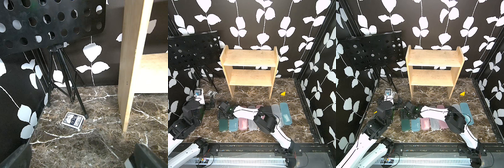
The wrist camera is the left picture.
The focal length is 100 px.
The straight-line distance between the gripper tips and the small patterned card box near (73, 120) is 15.3 in.
